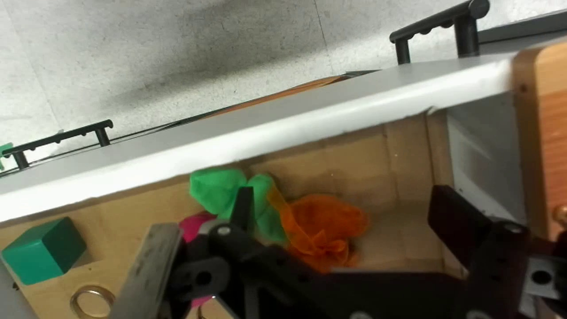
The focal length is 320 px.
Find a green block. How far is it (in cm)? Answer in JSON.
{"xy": [42, 254], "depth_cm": 21.3}
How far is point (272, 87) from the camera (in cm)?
69.6
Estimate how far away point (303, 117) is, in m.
0.14
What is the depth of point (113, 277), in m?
0.25
